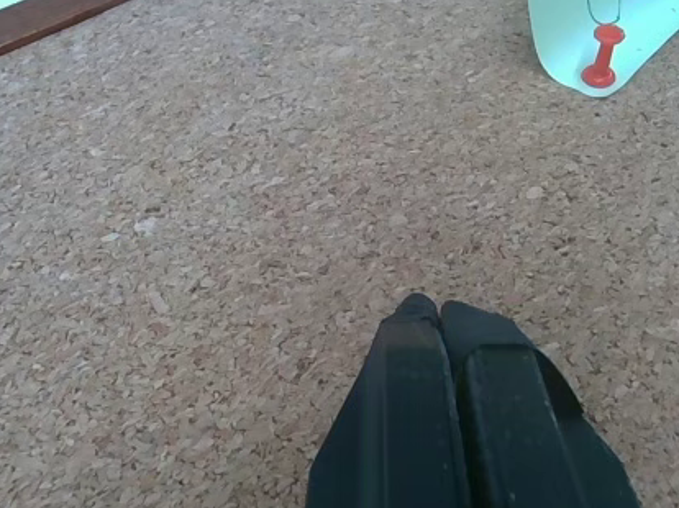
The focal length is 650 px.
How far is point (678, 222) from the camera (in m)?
0.120
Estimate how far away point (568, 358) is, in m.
0.103
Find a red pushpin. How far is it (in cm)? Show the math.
Pixel: (597, 76)
Endpoints: (596, 87), (610, 24)
Apparent size = √((610 - 596)² + (87 - 24)²) = 65 px
Actual size ≈ 1.4 cm
Distance = focal length × actual size / apparent size = 650 × 1.4 / 65 = 14.0 cm
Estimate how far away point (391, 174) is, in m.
0.130
